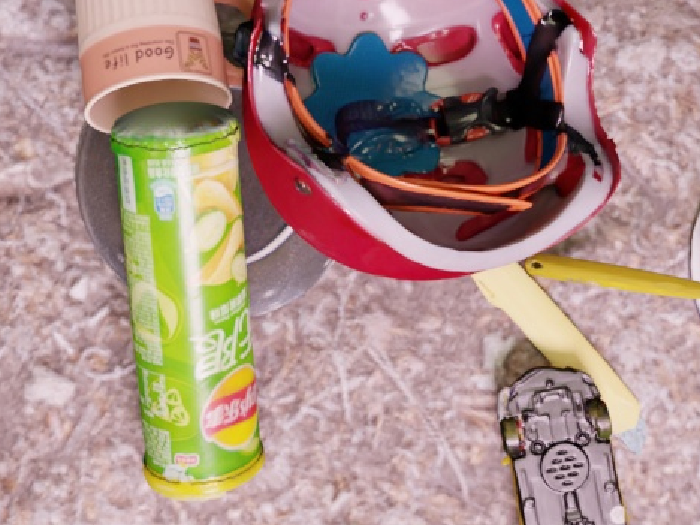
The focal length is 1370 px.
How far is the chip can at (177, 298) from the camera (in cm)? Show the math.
Edge pixels: (172, 102), (202, 498)
Real size across the line of sight ~ 22.5 cm
Apparent size = sqrt((202 - 172)**2 + (498 - 102)**2) = 397 px
Depth = focal length * real size / apparent size = 1370 * 22.5 / 397 = 77.6 cm
